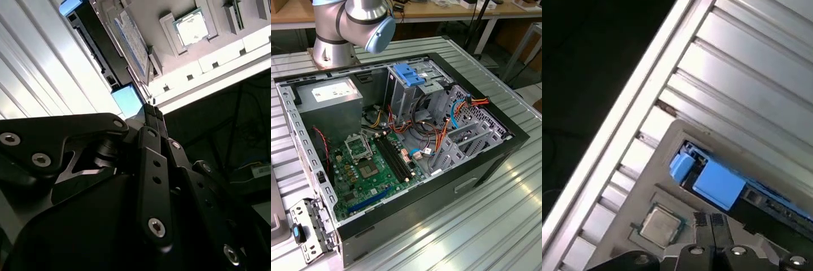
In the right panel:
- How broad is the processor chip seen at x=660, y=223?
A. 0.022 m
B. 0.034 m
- B. 0.034 m
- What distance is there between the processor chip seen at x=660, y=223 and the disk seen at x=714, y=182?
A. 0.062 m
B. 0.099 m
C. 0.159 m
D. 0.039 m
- C. 0.159 m
